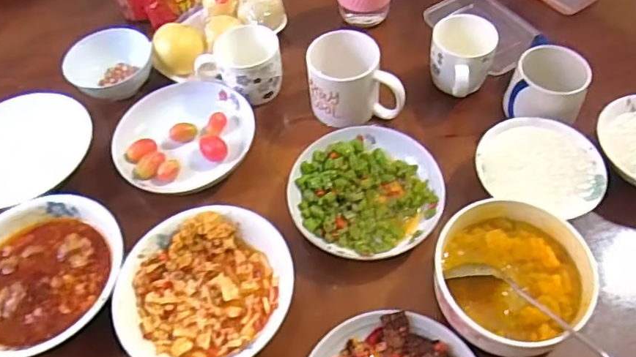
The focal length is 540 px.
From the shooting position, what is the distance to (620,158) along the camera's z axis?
0.64 meters

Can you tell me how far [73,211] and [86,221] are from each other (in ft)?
0.07

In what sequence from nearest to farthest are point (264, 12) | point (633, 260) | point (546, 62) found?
1. point (633, 260)
2. point (546, 62)
3. point (264, 12)

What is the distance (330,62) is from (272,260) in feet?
0.86

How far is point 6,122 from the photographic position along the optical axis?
0.69 metres

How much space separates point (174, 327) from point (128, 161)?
229 millimetres

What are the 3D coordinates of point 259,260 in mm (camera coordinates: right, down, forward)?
(-63, 88, 599)

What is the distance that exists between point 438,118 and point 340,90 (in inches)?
6.39

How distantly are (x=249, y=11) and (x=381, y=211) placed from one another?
1.240ft

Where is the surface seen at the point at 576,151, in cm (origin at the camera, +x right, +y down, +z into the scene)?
(30.6, -3.3, 63.1)

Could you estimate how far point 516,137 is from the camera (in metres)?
0.64

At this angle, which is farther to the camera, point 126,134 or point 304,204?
point 126,134

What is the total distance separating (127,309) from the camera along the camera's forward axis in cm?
55.8

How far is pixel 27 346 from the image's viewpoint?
55.9 centimetres

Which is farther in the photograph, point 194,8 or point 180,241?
point 194,8

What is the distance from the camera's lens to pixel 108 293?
1.851 ft

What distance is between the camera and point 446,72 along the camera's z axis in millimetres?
704

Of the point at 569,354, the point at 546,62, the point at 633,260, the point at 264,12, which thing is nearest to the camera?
the point at 569,354

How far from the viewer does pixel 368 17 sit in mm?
840

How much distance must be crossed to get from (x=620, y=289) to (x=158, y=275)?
0.50 metres

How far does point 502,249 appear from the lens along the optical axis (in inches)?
22.25

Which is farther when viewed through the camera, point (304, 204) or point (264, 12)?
point (264, 12)

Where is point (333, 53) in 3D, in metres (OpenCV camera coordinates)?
(0.019, -0.160, 0.683)
